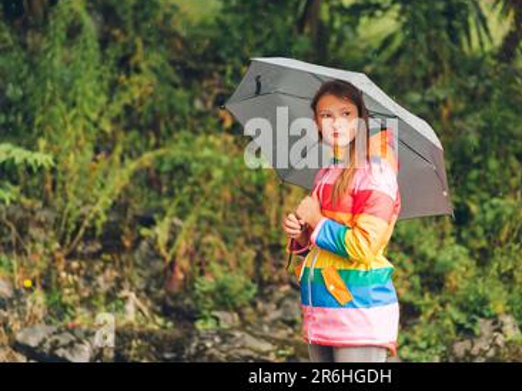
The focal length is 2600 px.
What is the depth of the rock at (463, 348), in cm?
1484.2
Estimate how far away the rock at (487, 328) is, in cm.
1505.7
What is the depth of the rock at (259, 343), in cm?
1476.8
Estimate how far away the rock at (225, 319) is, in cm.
1524.3
